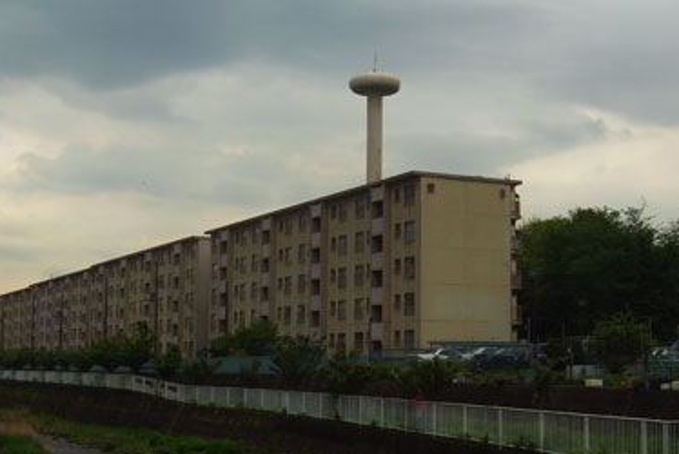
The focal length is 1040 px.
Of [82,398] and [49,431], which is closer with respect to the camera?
[49,431]

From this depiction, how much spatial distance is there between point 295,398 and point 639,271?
4347 cm

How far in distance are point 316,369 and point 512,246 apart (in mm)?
25857

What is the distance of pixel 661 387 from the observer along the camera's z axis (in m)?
37.8

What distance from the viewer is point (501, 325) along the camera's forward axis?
7013cm

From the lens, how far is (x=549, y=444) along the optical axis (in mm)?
22489

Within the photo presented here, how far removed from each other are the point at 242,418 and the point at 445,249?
82.0 ft

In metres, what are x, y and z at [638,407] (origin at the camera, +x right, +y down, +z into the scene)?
(9.83, 5.96, 33.96)

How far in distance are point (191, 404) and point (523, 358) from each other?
60.8 ft

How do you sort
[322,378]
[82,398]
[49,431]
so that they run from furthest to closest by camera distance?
1. [82,398]
2. [49,431]
3. [322,378]

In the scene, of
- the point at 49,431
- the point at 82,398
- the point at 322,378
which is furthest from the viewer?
the point at 82,398

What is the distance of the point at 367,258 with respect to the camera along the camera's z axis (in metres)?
74.3

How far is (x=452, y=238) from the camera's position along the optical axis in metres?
68.8

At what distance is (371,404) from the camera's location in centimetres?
3451

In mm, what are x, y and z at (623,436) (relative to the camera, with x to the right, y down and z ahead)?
(5355, 3959, 19473)

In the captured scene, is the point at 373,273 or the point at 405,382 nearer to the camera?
the point at 405,382

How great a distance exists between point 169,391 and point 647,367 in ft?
90.2

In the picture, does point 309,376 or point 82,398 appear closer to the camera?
point 309,376

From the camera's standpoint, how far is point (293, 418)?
41.4 m

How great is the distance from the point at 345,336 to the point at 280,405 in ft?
106

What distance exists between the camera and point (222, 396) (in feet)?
171

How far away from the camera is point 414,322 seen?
6810 centimetres

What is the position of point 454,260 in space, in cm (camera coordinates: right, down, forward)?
(762, 223, 6877)
